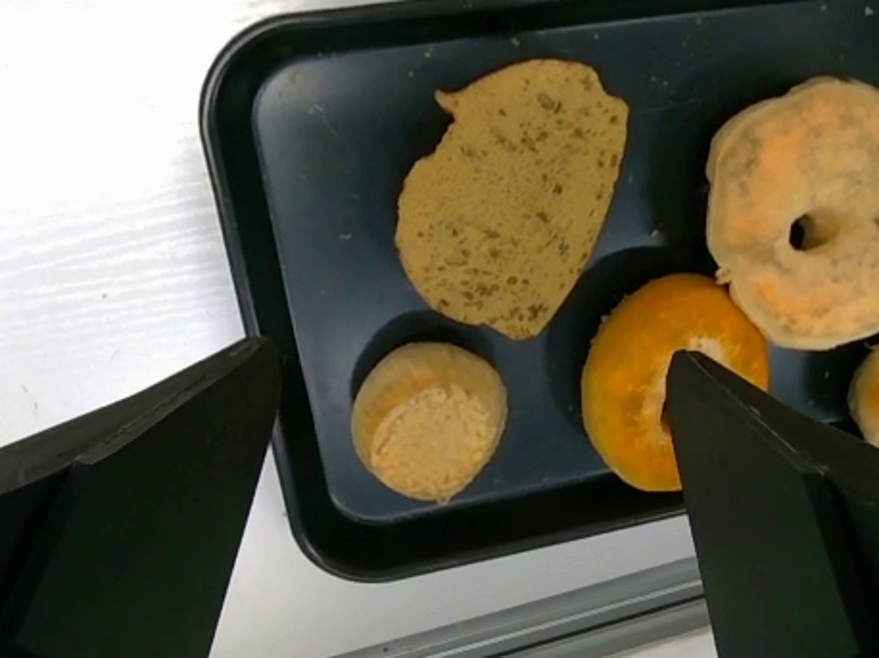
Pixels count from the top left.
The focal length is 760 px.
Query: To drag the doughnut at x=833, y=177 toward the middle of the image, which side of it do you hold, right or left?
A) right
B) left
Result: B
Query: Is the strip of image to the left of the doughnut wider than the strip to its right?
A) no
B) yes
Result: B
